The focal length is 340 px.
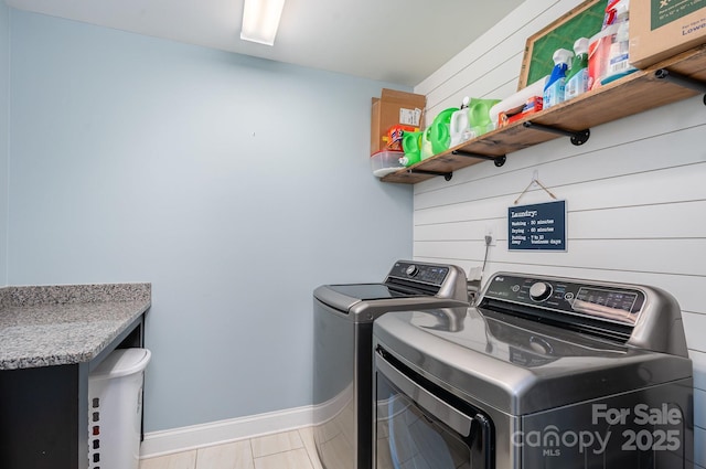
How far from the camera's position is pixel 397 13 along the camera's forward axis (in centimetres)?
176

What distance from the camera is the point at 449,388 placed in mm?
835

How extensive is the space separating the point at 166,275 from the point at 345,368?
1192 millimetres

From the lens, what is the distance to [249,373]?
6.95 feet

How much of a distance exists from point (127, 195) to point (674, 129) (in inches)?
95.2

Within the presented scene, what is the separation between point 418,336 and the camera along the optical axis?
1001 mm

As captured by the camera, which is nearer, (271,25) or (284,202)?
(271,25)

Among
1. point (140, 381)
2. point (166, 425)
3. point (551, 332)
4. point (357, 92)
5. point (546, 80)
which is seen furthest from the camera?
point (357, 92)

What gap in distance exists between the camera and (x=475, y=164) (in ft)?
6.29

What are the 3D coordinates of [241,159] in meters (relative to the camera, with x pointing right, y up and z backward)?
(-0.69, 0.47, -2.12)

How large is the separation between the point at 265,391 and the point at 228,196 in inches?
48.6

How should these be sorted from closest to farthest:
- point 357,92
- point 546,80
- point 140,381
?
point 546,80 → point 140,381 → point 357,92

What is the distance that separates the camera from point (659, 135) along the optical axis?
3.62 feet

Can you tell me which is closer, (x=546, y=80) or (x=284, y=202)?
(x=546, y=80)

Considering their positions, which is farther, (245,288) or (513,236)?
(245,288)

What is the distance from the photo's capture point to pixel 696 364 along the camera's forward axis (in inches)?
39.7

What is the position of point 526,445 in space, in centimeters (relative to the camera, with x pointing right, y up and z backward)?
(35, -42, -68)

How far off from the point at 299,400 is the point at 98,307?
128 centimetres

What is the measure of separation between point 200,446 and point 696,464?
2223 millimetres

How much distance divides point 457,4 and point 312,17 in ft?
2.40

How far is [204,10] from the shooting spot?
173 centimetres

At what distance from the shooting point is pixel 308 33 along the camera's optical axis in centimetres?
192

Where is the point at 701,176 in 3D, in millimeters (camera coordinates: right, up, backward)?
(1016, 171, -997)
